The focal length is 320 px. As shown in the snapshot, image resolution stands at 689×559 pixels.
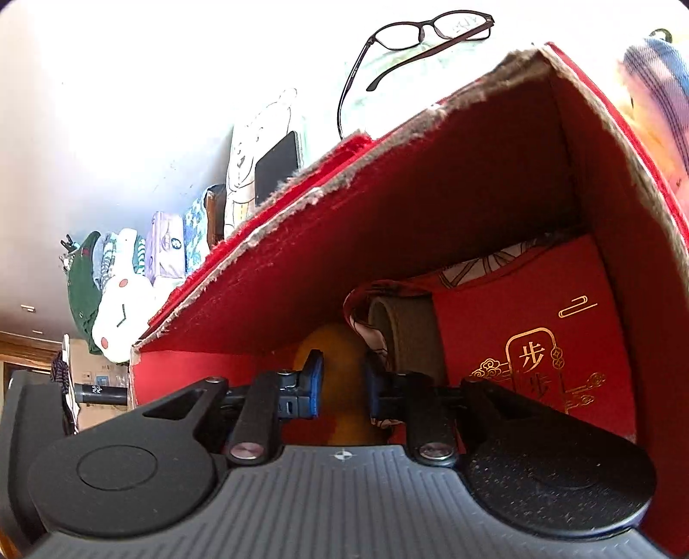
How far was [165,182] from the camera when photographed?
619 millimetres

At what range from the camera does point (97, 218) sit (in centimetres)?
65.3

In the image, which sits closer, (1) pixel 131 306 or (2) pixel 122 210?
(1) pixel 131 306

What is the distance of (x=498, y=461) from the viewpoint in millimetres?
49

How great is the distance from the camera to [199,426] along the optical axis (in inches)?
2.45

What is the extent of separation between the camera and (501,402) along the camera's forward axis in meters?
0.075

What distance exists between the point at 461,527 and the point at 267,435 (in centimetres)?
4.3

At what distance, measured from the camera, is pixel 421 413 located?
0.071 m

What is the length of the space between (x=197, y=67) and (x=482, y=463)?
0.572 meters

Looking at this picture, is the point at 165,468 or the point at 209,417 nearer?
the point at 165,468

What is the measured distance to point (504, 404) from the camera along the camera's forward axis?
7.3 centimetres

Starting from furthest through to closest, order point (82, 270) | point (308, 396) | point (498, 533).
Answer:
point (82, 270), point (308, 396), point (498, 533)

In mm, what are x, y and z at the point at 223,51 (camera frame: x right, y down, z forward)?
(-187, -355, 378)

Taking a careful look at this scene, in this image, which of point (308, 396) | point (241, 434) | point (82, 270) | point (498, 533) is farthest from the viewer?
point (82, 270)

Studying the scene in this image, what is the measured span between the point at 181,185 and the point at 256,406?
2.329 feet

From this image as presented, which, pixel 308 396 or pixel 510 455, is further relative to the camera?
pixel 308 396

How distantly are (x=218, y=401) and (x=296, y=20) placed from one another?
0.498 m

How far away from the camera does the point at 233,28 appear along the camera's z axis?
34.3 centimetres

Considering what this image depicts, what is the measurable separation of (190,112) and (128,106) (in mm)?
125

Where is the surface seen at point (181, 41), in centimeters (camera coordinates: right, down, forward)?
(-24.8, -36.3, 33.7)

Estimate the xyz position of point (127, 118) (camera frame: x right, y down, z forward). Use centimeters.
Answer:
(-39.9, -30.0, 43.5)

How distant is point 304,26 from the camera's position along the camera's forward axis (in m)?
0.365

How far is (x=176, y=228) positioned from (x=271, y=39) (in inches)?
18.46
